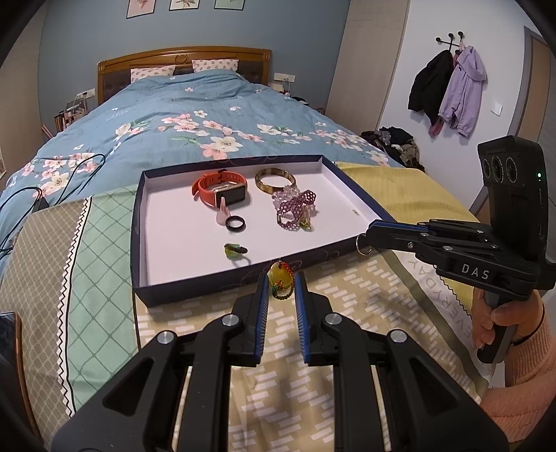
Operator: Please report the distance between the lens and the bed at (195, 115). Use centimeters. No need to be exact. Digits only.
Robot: 74
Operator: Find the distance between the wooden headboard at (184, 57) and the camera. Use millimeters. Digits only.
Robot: 1415
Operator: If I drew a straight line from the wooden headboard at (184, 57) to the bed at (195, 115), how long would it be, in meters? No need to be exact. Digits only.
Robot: 1.44
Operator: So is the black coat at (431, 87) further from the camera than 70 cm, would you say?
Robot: yes
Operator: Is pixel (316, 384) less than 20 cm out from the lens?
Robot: yes
